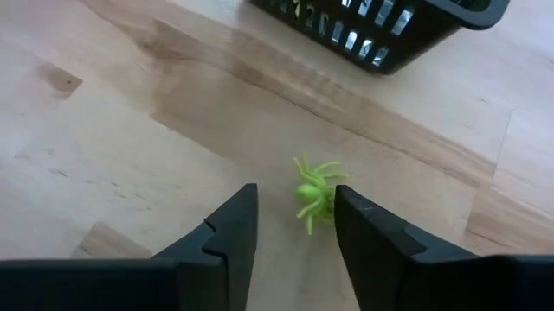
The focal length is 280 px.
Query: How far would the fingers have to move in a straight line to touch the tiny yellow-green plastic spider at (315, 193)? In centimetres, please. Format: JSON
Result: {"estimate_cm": 0.6}
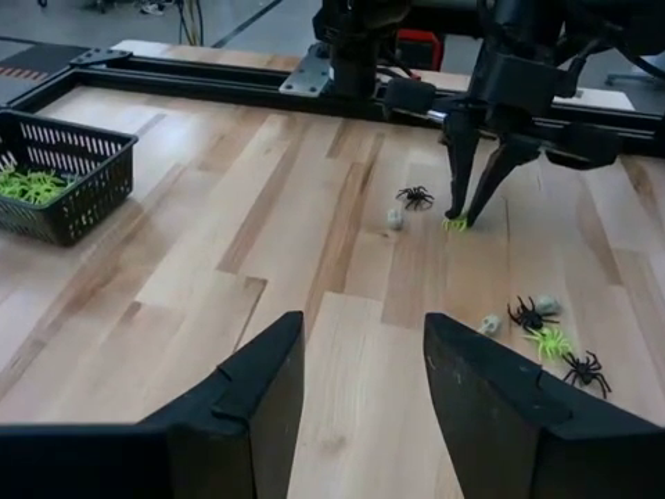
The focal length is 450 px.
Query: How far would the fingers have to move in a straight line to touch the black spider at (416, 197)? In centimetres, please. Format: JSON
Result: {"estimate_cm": 32.3}
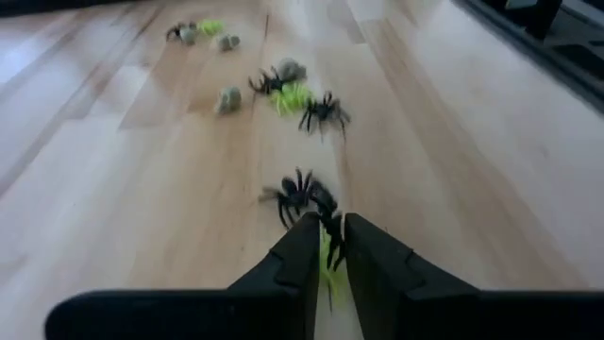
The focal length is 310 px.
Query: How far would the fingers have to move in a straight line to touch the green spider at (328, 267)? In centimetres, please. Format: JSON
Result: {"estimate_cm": 1.5}
